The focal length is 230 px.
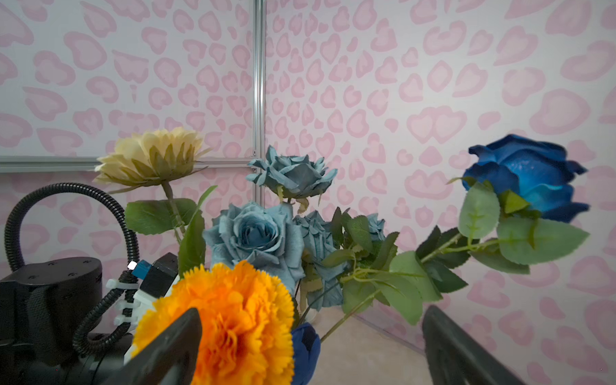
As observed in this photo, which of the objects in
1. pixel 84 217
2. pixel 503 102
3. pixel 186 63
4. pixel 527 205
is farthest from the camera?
pixel 186 63

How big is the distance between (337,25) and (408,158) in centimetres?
41.6

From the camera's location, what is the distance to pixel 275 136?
0.849 meters

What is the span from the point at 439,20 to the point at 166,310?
665 mm

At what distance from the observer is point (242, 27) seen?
0.795 meters

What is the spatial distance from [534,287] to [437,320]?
0.525 m

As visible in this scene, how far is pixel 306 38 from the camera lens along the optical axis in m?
0.726

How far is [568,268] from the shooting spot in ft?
1.298

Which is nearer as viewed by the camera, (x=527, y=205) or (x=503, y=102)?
(x=527, y=205)

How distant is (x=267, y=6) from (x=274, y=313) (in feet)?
3.215

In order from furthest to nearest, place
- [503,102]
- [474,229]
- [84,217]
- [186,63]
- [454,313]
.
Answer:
[186,63] > [84,217] > [454,313] > [503,102] > [474,229]

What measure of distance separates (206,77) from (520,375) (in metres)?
1.044

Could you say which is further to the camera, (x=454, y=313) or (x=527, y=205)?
(x=454, y=313)

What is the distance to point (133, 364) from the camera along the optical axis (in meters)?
0.066

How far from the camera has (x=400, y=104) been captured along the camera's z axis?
1.843 ft

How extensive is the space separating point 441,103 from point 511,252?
18.64 inches

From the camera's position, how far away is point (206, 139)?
0.751 metres

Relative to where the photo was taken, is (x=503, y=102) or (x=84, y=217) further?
(x=84, y=217)

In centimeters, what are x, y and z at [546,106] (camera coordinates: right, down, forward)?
(42.4, -14.3, 39.9)

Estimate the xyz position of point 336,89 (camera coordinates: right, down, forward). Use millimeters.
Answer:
(83, -287, 674)

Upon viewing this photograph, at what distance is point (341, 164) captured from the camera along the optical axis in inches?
26.75

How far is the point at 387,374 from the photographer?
486 mm

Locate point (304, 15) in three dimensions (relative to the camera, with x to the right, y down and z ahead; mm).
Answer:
(-12, -527, 722)
